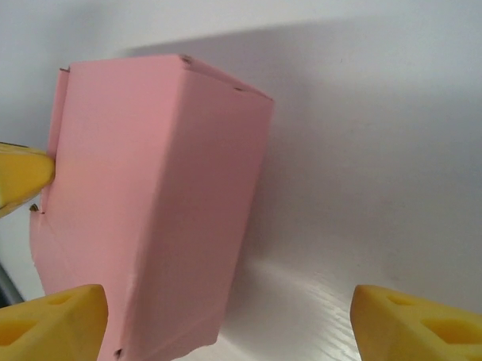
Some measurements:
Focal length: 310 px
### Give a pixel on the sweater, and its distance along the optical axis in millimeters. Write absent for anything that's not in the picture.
absent

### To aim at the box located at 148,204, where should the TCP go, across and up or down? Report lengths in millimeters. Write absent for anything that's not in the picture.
27 mm to the left and 23 mm up

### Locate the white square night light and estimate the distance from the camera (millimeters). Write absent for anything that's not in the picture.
absent

